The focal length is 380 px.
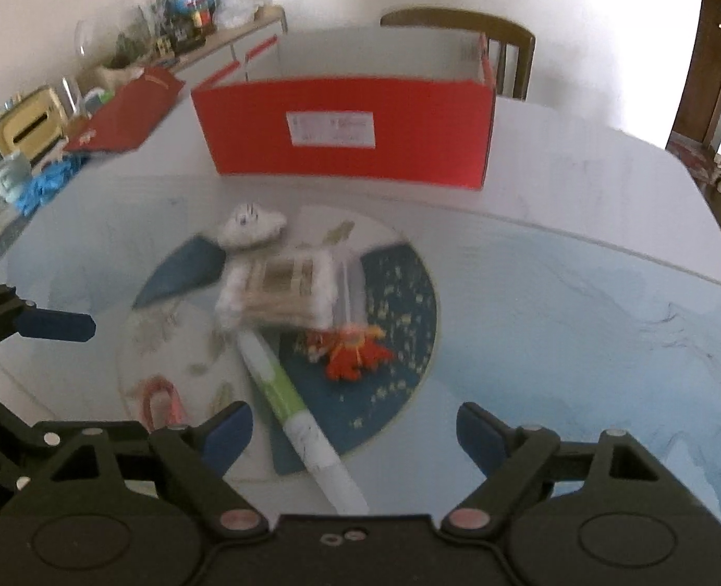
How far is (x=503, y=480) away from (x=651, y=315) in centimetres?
26.3

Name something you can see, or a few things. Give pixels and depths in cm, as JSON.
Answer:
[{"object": "round blue-and-white mat", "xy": [406, 295], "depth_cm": 27.0}, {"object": "red shoebox", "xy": [344, 133], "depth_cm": 32.5}, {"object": "white-and-green tube", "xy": [292, 404], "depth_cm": 20.5}, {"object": "sideboard", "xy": [218, 41], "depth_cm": 84.7}, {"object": "orange toy", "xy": [354, 355], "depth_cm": 22.6}]

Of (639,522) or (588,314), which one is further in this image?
(588,314)

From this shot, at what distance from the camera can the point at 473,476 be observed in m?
0.187

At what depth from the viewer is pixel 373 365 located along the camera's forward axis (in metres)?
0.224

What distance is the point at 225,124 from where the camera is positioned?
33.9cm

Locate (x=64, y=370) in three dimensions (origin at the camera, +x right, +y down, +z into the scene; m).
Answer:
(-0.246, 0.060, 0.249)

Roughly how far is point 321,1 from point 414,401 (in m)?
1.249

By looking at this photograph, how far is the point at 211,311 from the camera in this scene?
27.5 cm

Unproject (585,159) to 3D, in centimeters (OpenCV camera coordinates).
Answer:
(25.7, -15.7, 37.4)

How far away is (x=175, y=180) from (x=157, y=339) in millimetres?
230

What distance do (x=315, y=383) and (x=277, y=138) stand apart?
9.35 inches

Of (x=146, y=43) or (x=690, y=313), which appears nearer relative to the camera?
(x=690, y=313)

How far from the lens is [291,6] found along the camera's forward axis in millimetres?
1001

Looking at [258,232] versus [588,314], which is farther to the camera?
[258,232]

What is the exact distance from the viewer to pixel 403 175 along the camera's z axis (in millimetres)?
350

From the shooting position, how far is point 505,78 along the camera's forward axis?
0.945m

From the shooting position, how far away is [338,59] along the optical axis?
17.77 inches
